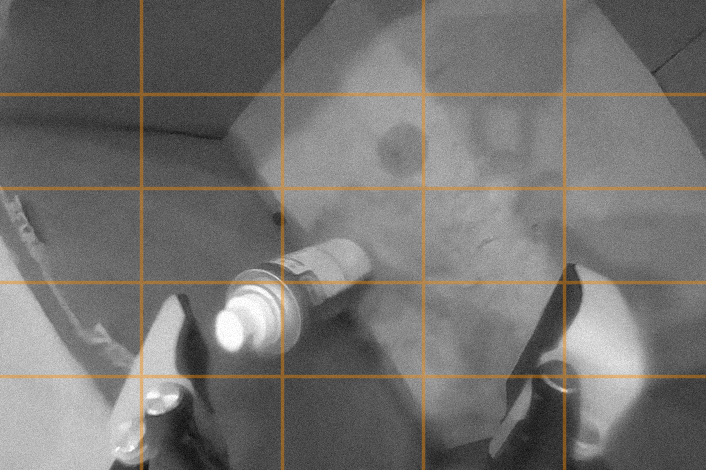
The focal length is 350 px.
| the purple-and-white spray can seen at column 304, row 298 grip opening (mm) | 43 |
